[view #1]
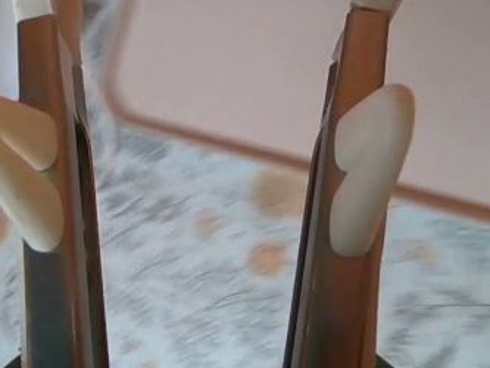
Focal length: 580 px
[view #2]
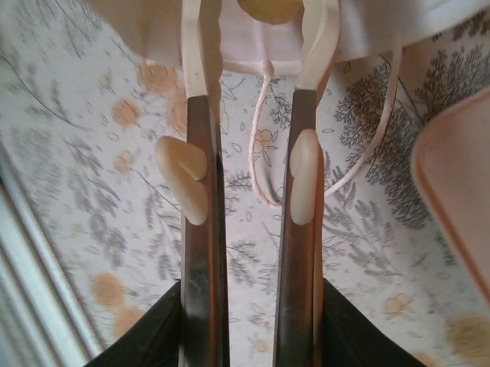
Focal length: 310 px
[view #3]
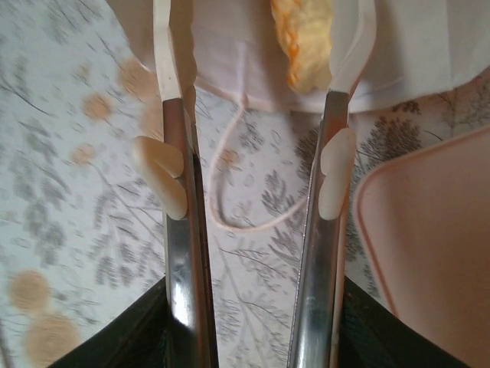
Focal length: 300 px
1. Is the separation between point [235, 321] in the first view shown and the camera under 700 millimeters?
yes
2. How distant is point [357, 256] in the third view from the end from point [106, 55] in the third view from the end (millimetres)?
347
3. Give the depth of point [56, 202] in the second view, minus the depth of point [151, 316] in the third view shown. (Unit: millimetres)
179
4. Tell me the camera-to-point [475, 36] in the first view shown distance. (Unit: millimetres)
291
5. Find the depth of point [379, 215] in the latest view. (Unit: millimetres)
220
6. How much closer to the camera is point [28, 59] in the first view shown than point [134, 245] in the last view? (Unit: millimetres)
123
